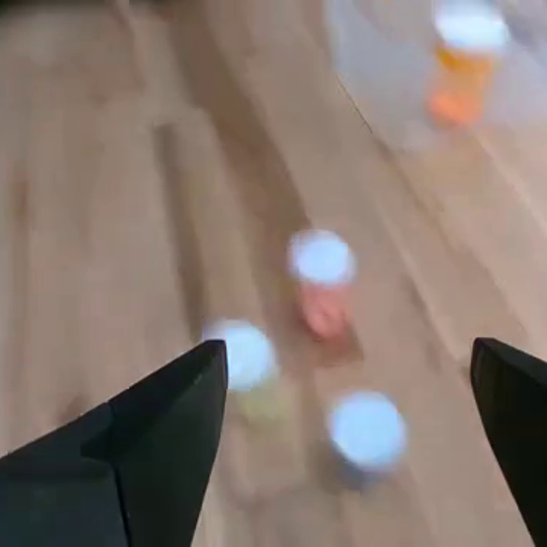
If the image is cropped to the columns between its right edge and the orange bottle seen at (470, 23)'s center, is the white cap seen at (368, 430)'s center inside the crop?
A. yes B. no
B
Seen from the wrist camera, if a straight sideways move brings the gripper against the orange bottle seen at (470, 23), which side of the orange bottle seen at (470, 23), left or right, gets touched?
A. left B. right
A
